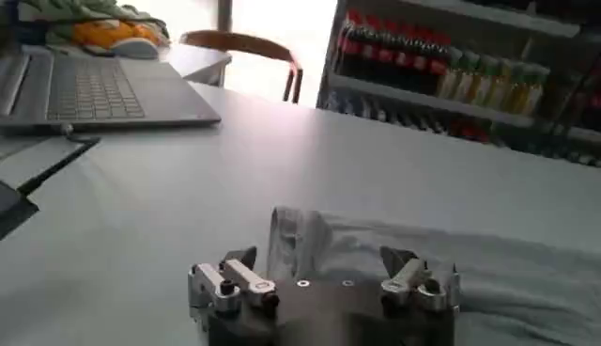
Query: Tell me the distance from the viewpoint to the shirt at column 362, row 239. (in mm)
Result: 295 mm
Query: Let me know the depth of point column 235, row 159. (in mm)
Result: 390 mm
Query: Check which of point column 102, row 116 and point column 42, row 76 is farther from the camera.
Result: point column 42, row 76
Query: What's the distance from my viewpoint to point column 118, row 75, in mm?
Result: 550 mm
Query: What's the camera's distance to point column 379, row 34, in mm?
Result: 1238 mm
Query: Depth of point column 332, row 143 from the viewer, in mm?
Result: 494 mm
